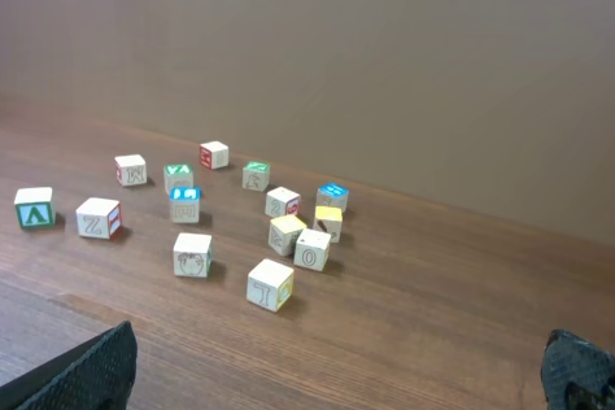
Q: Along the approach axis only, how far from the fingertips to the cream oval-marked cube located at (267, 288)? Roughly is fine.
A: 22 centimetres
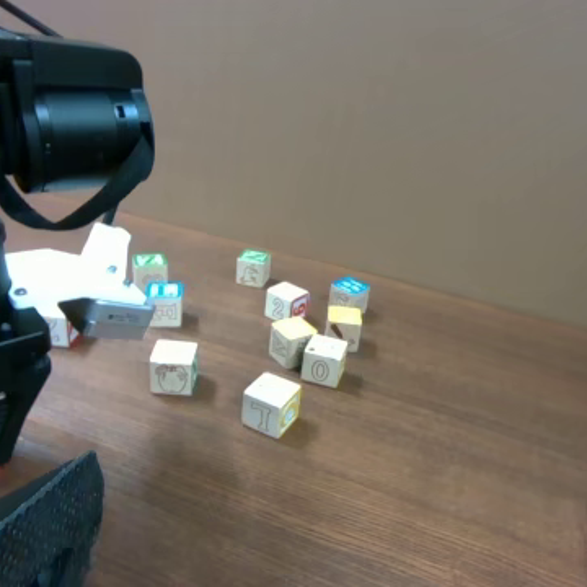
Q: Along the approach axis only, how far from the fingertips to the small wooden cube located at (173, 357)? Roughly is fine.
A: 26 centimetres
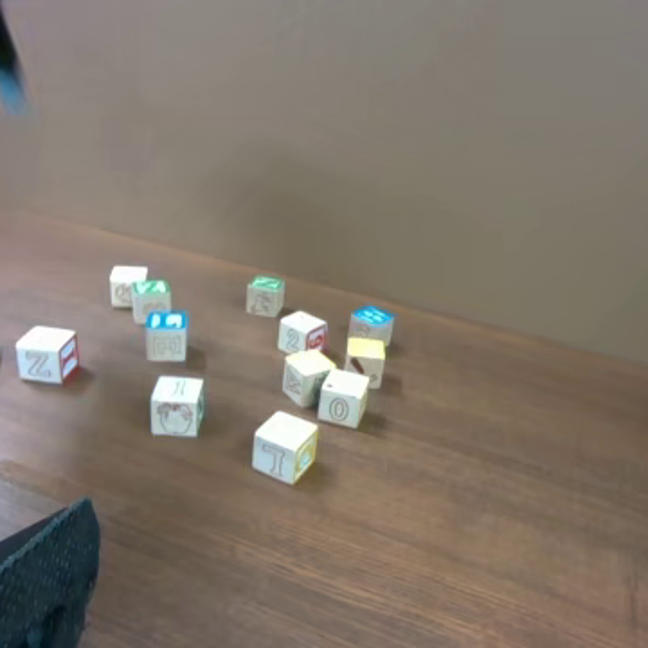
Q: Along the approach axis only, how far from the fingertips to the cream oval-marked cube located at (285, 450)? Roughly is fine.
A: 22 centimetres
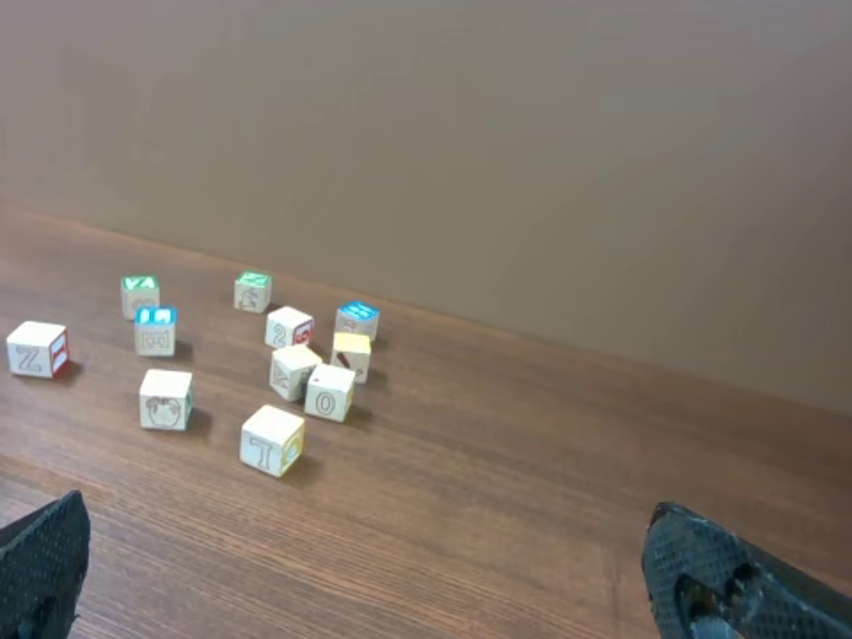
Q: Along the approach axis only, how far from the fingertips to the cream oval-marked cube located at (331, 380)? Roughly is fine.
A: 29 centimetres
